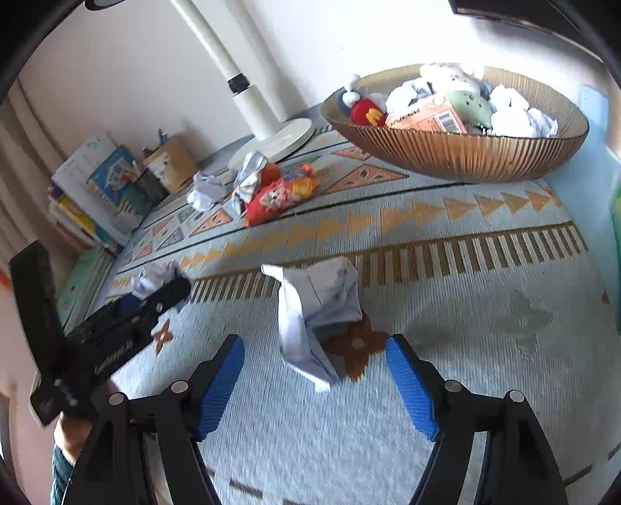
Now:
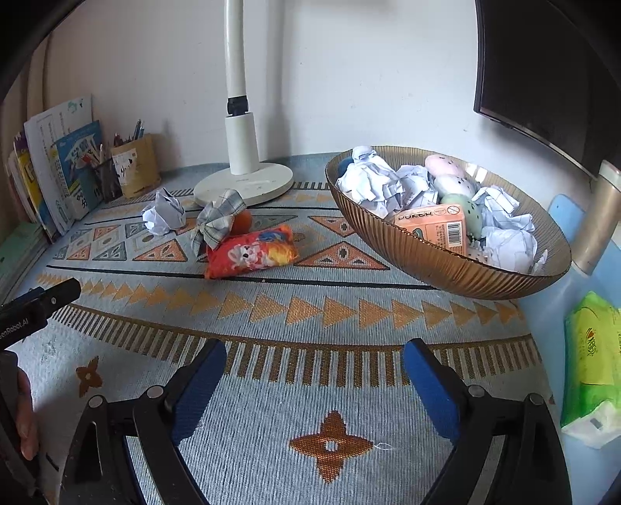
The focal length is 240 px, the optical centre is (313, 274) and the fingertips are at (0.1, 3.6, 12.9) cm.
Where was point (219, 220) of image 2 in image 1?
[249, 178]
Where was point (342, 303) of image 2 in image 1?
[365, 214]
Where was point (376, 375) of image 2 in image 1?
[399, 271]
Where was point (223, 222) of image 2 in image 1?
[252, 178]
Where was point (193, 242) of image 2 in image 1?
[234, 203]
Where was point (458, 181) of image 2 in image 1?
[452, 79]
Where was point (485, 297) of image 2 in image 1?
[505, 178]
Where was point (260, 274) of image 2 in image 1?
[292, 210]
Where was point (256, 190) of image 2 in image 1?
[281, 146]
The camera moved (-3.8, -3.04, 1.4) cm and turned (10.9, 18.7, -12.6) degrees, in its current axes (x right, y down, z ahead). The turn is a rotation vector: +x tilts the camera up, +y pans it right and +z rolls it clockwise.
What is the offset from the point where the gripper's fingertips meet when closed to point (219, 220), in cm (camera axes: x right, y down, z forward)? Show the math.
In image 1: (249, 178)
Lens distortion: too large to triangulate
Depth by eye ≈ 21.3 cm
Right of the camera ≈ -8.9 cm
Down from the camera ≈ -5.2 cm
Offset = (right, down, depth) - fingertips = (-8.9, -5.2, 21.3) - (0.1, 3.6, 12.9) = (-9.0, -8.8, 8.4) cm
Is that point where the fingertips would close? no
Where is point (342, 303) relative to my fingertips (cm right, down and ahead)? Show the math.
In image 1: (365, 214)
Lens distortion: small
With the camera's turn undone = (365, 214) rotated by (-10.9, -18.7, 12.6) degrees = (292, 265)
Disparity in x = 292 - 342 = -50 px
Pixels from centre = 292 - 313 = -21 px
Depth = (focal length * move right - pixels from centre * move ahead) / disparity = (240 * (-3.8) - (-21) * 1.4) / (-50) = (-912 - (-29.4)) / (-50) = -882.6 / (-50) = 17.7 cm
Right of the camera = (x - centre x) * depth / focal length = (342 - 313) * 17.7 / 240 = 2.1 cm
Down from the camera = (y - centre y) * depth / focal length = (303 - 274) * 17.7 / 240 = 2.1 cm
Offset = (right, down, depth) - fingertips = (2.1, 2.1, 17.7) - (0.1, 3.6, 12.9) = (2.0, -1.5, 4.8) cm
Is that point where the fingertips would close? no
